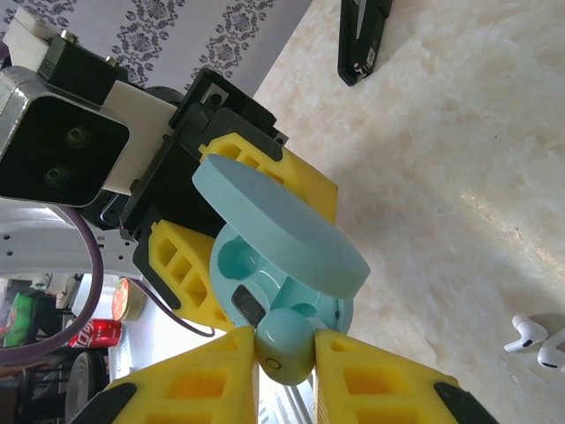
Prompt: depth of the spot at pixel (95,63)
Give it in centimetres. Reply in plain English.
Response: Approximately 12.8 cm.

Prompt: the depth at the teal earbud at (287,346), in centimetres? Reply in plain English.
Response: 8.1 cm or so.

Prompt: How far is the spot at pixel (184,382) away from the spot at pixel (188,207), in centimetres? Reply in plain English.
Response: approx 11.4 cm

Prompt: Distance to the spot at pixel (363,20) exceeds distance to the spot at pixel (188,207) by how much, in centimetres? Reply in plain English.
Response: Depth difference is 27.3 cm.

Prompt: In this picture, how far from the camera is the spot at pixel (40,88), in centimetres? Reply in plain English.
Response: I'd estimate 11.2 cm.

